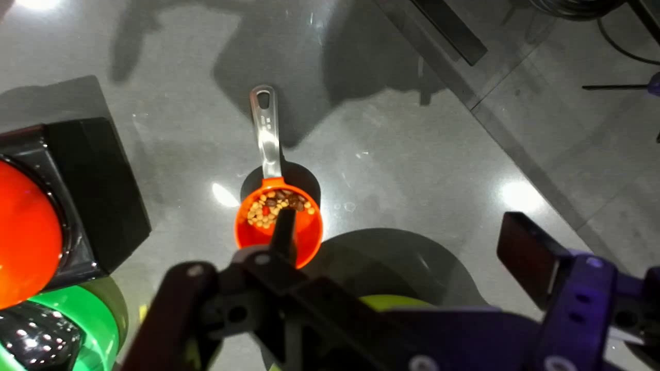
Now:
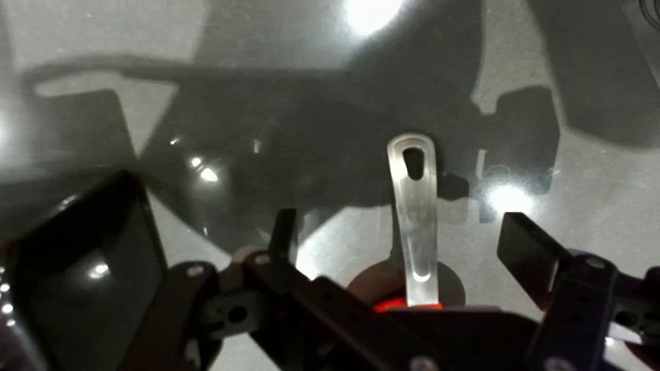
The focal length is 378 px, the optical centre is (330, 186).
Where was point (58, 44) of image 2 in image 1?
[62, 53]
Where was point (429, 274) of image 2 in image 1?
[274, 160]
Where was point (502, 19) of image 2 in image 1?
[302, 14]
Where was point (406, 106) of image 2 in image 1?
[256, 69]
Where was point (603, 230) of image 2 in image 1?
[399, 136]
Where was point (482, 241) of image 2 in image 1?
[321, 149]
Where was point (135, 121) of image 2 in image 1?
[106, 91]
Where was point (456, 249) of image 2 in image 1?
[306, 155]
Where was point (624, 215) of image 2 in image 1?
[410, 125]
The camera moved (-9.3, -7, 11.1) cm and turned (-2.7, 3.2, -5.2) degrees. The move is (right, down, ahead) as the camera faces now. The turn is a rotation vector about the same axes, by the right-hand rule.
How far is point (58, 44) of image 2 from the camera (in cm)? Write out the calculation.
Same point in image 1: (62, 53)
Lens distortion: small
Without the rotation = (62, 53) rotated by (2.7, -3.2, 5.2) degrees = (38, 0)
Parallax in y = 0 - 44 = -44 px
Pixels from centre = 0 - 186 = -186 px
Depth = (focal length * move down - pixels from centre * move ahead) / parallax = (378 * (-7) - (-186) * 11.1) / (-44) = (-2646 - (-2064.6)) / (-44) = -581.4 / (-44) = 13.2 cm
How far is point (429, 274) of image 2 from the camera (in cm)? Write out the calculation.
Same point in image 1: (274, 160)
Lens distortion: small
Without the rotation = (274, 160) rotated by (2.7, -3.2, 5.2) degrees = (255, 136)
Parallax in x = 255 - 429 = -174 px
Pixels from centre = 255 - 330 = -75 px
Depth = (focal length * move right - pixels from centre * move ahead) / parallax = (378 * (-9.3) - (-75) * 11.1) / (-174) = (-3515.4 - (-832.5)) / (-174) = -2682.9 / (-174) = 15.4 cm
